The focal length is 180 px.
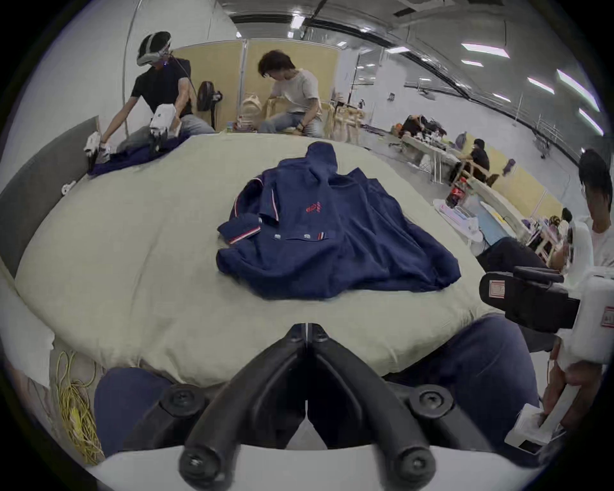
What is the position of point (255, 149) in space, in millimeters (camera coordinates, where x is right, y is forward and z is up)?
(-225, 696, 420)

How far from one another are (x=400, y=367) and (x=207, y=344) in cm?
28.4

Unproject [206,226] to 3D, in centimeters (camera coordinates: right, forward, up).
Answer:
(-20.6, 33.4, 4.1)

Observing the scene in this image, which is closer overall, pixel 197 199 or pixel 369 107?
pixel 197 199

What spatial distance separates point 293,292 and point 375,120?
27.515ft

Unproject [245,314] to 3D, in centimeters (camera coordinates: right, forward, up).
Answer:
(-8.4, 22.9, -9.3)

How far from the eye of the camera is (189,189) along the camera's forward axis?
42.1 centimetres

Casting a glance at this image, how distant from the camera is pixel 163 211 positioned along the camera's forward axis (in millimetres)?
345

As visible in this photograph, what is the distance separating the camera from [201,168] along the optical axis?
1.698 feet

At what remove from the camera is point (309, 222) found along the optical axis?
1.137 feet

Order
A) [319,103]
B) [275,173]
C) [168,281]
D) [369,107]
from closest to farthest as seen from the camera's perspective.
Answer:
[168,281] < [275,173] < [319,103] < [369,107]

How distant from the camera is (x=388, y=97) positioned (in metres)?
5.26

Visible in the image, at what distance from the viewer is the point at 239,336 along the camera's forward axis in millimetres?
206

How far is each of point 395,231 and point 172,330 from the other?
1.490 feet

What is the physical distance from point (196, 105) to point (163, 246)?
78.03 inches

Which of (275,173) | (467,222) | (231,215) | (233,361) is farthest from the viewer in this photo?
(467,222)

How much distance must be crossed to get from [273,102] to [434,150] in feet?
10.13

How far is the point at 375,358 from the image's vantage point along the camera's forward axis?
20.9 cm

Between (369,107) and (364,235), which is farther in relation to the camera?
(369,107)

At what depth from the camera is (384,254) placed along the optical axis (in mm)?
317

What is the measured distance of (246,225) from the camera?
303 millimetres

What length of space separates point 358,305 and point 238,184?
42.5 cm

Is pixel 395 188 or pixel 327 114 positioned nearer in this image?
pixel 395 188
